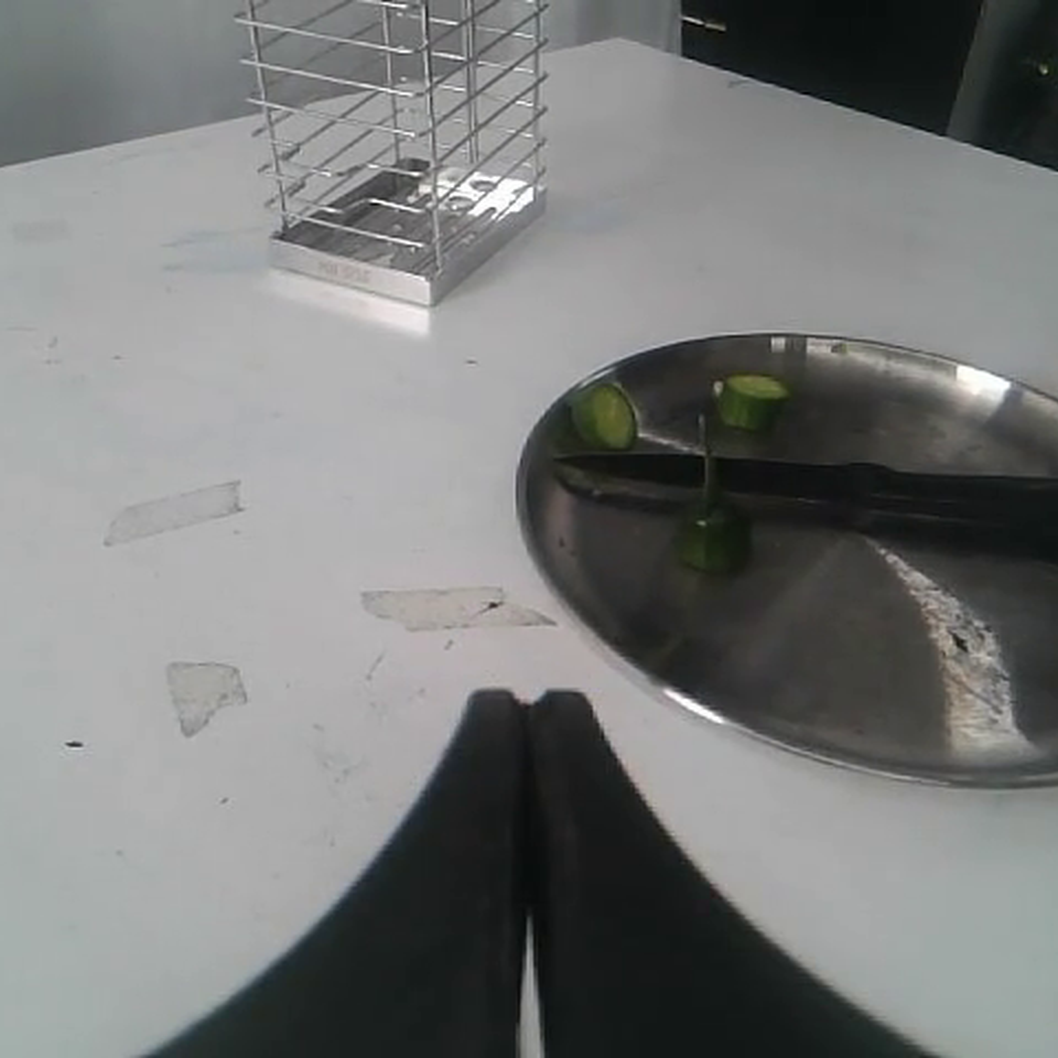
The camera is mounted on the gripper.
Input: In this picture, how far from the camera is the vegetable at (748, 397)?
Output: 46.1 cm.
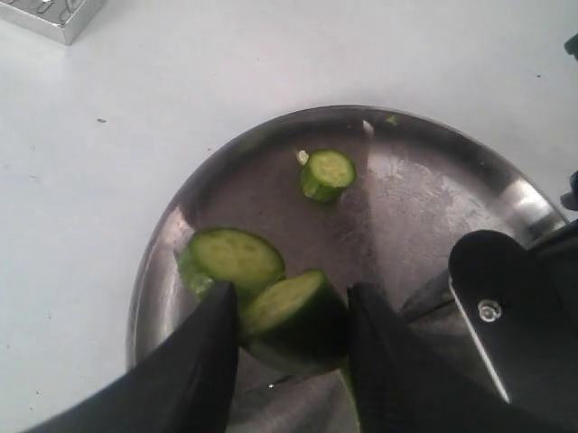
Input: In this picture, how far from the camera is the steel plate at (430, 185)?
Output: 28.2 cm.
